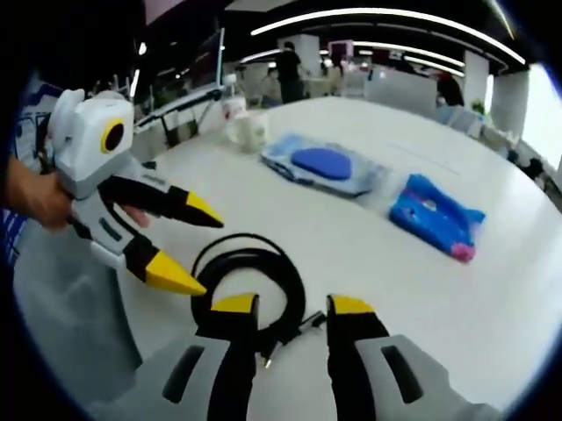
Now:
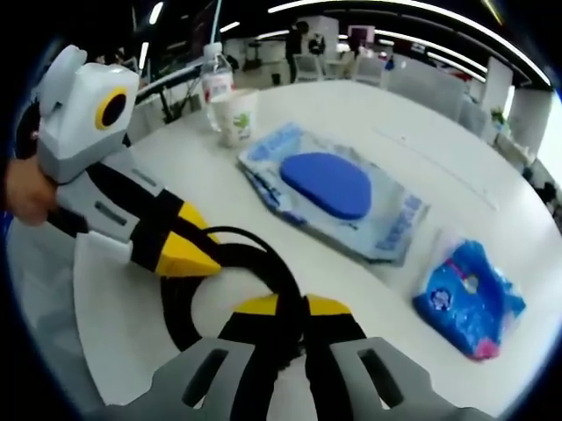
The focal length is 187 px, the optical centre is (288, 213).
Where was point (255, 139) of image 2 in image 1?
[269, 143]
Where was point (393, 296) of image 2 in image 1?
[373, 216]
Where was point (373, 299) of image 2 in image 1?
[361, 216]
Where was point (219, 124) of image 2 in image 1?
[239, 136]
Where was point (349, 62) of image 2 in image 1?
[335, 79]
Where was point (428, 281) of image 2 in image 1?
[395, 202]
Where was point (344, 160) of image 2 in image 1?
[332, 150]
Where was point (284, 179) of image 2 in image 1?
[294, 163]
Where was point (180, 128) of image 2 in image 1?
[197, 143]
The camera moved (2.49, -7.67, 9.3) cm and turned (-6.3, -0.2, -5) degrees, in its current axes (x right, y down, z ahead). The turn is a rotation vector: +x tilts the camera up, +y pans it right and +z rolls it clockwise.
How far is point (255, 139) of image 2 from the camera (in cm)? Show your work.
Match in image 1: (269, 143)
Lens distortion: too large to triangulate
Depth by eye ≈ 27.7 cm
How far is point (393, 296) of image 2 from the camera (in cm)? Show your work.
Match in image 1: (373, 216)
Lens distortion: too large to triangulate
Depth by eye ≈ 11.8 cm
